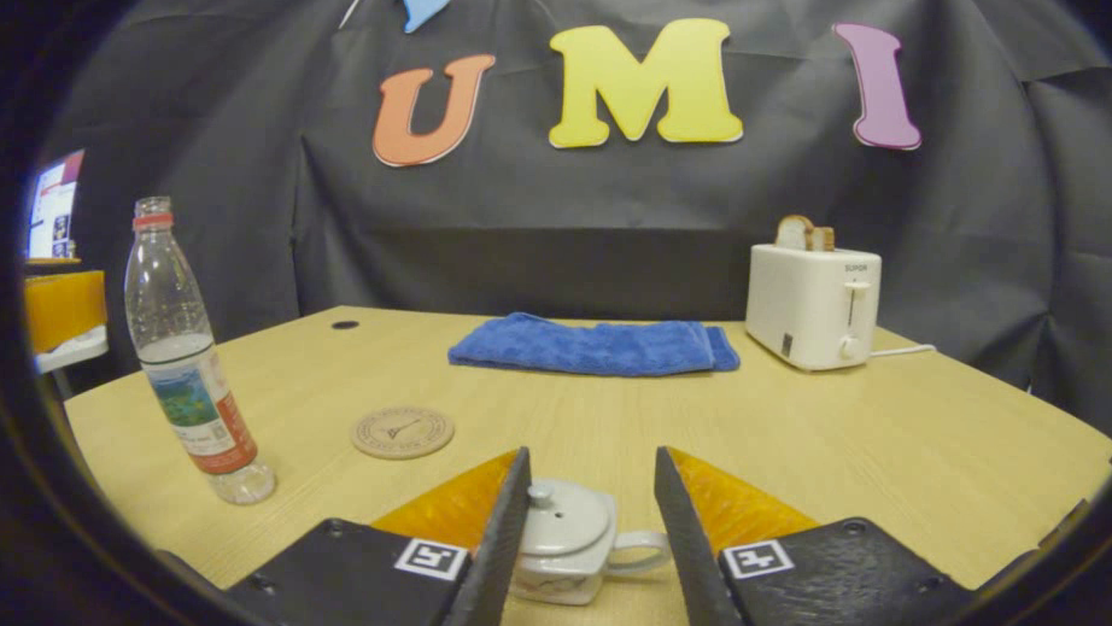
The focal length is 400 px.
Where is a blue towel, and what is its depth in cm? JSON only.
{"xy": [521, 340], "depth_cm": 55.4}
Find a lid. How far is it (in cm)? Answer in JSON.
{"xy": [569, 515], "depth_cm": 13.2}
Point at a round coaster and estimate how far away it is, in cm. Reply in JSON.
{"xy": [397, 433], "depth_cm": 30.4}
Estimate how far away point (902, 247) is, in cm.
55.4
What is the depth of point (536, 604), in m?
0.136
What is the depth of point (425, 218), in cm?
76.7
